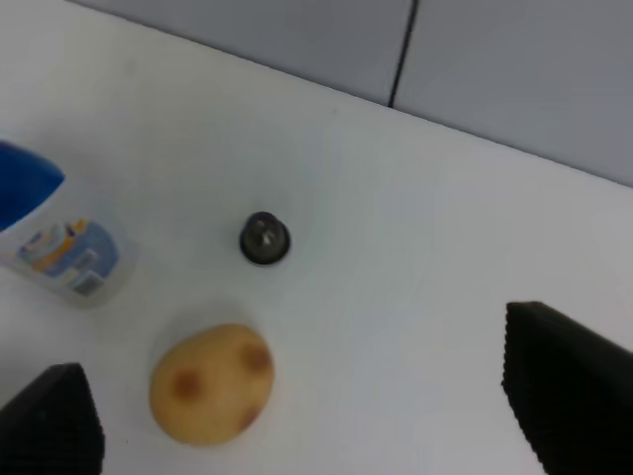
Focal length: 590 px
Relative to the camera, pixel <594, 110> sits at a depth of 0.38 meters.
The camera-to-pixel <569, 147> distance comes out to 0.42 meters.
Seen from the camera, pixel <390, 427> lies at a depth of 0.38 meters.
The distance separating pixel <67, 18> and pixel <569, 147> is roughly 0.39 meters.
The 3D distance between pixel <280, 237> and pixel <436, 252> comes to 0.11 meters.
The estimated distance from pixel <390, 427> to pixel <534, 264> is 0.15 meters.
